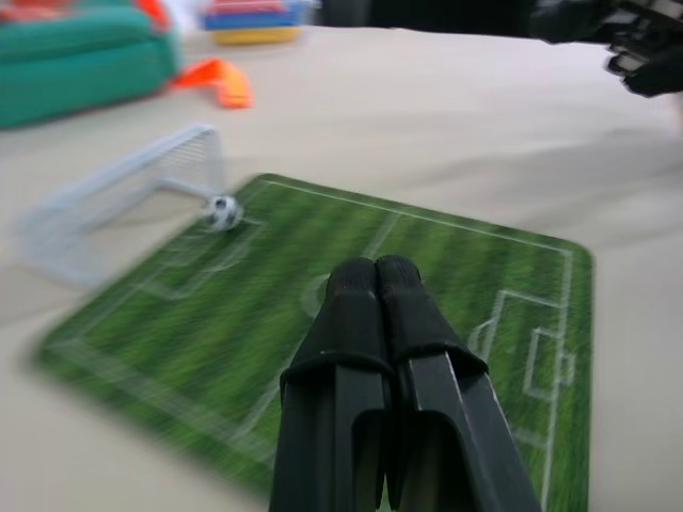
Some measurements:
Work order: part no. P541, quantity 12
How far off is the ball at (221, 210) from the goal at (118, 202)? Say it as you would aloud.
Nine centimetres

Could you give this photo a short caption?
Robot gripper above a toy soccer field

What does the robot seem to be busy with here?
Apparently playing with a miniature soccer set

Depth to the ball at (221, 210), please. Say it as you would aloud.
Twenty-eight centimetres

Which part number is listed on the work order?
P541

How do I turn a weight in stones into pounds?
Multiply the number of stones by 14 to get pounds.

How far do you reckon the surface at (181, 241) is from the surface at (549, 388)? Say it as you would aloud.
Twenty-two centimetres

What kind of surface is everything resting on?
Things are resting on a pale, off-white surface.

